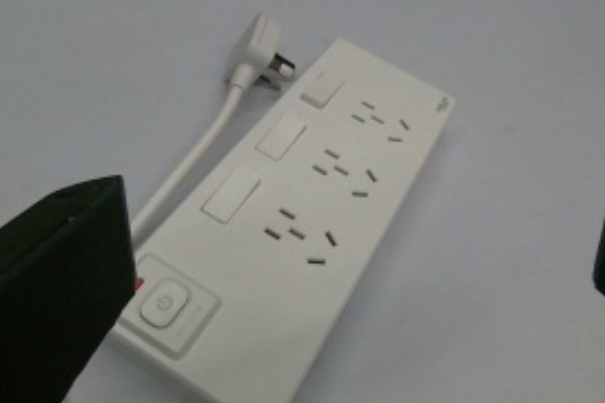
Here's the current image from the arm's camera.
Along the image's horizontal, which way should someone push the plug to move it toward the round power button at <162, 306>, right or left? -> left
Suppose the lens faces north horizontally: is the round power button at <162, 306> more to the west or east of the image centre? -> west
